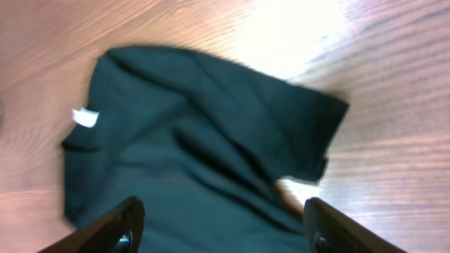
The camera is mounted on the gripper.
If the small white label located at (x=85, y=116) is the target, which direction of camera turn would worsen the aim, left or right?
Right.

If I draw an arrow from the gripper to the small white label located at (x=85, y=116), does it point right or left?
Left.

